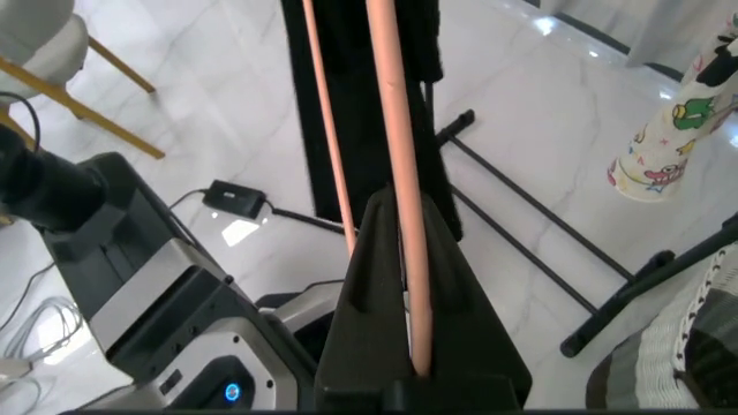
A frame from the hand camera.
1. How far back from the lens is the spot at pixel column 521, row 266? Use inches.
41.7 inches
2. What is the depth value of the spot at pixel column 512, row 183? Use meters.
1.181 meters
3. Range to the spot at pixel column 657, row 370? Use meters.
0.556 meters
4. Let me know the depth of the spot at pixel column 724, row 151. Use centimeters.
110.6 centimeters
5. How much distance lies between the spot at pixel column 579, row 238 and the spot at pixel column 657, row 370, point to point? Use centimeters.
56.0 centimeters
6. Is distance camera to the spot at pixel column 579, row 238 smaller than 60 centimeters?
nope
